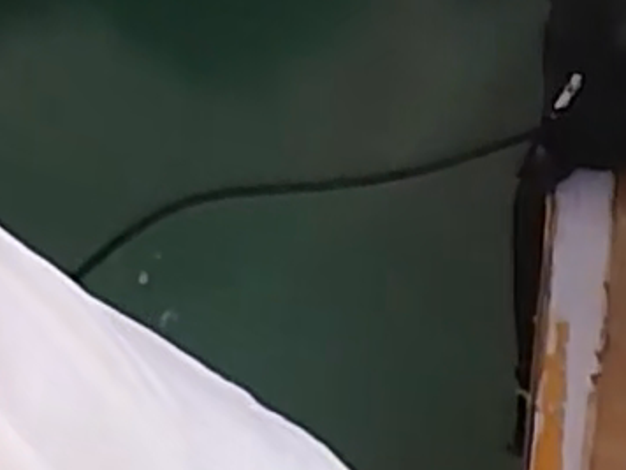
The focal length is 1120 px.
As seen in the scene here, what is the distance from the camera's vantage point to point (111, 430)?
1.126 feet

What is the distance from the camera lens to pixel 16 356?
1.043ft

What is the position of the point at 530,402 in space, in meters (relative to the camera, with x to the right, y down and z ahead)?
(0.109, 0.084, 0.552)

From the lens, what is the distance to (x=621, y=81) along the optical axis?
61.5 cm

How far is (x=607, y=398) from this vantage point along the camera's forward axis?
0.54 metres

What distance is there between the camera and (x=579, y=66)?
62.3 centimetres

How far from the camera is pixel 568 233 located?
624 millimetres

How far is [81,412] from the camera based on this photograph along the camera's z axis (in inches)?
13.17

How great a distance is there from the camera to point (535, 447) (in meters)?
0.54

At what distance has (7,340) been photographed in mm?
316
